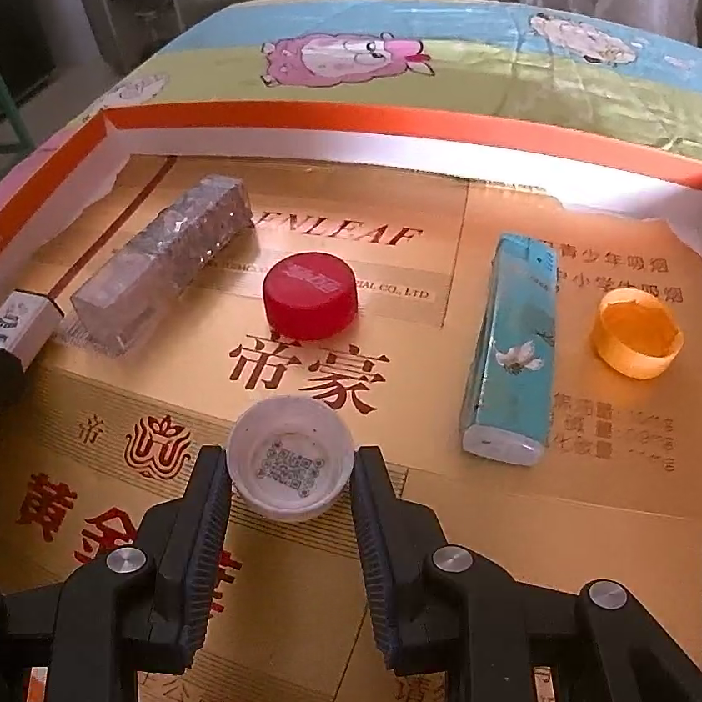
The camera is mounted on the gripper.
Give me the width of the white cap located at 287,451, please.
My estimate is 3.1 centimetres.
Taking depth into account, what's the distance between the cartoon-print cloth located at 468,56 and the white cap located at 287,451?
29.8 centimetres
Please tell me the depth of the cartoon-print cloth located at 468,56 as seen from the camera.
Roughly 29.7 centimetres.
